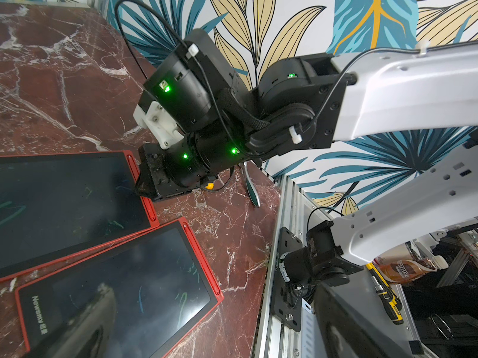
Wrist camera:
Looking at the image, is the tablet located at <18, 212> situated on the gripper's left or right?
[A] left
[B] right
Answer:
A
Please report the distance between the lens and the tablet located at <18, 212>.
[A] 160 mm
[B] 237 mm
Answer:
B
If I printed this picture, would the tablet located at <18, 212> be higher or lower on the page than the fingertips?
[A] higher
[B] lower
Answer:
A
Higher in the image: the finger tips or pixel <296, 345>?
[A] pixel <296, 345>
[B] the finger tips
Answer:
B
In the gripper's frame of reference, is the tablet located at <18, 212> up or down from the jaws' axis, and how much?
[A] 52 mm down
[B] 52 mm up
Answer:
A
